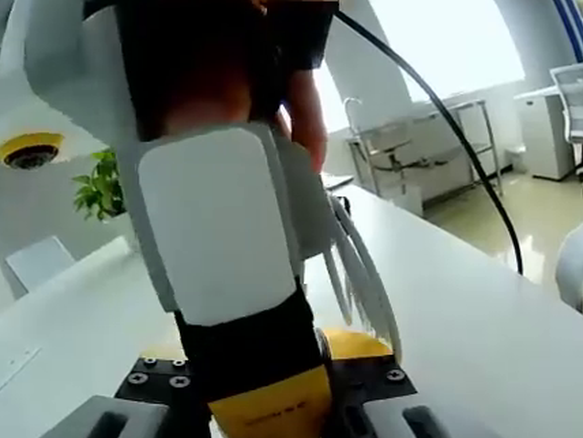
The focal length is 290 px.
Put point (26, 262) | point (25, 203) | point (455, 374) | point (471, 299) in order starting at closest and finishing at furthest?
point (455, 374) → point (471, 299) → point (26, 262) → point (25, 203)

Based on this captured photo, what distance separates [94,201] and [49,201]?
2.208m

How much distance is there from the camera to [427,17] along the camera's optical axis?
1.954 m

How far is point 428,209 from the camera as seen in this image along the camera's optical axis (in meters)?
2.510

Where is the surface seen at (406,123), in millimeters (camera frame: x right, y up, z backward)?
(990, 780, -2208)

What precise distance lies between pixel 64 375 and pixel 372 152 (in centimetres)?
240.6

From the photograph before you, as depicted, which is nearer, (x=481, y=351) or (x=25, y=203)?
(x=481, y=351)

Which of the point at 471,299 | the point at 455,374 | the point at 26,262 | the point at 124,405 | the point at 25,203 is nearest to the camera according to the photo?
the point at 124,405

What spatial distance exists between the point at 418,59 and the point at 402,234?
2.438 m

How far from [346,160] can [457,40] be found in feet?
5.359

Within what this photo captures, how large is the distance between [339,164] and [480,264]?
7.336ft

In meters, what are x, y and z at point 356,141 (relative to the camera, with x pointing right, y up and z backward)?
(0.547, 0.633, -2.298)

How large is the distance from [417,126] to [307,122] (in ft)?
8.187

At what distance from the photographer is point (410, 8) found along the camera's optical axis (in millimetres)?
1946

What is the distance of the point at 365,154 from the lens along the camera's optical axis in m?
2.304

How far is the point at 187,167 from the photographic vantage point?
4.2cm

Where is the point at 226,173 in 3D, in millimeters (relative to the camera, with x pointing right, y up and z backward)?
(-10, 7, -44)

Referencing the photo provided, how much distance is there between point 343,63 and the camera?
82.96 inches

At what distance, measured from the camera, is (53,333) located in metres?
0.329

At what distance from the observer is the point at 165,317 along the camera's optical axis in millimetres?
316

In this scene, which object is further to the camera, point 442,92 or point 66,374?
point 442,92

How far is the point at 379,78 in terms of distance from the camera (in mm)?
2117

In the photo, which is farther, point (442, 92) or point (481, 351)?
point (442, 92)
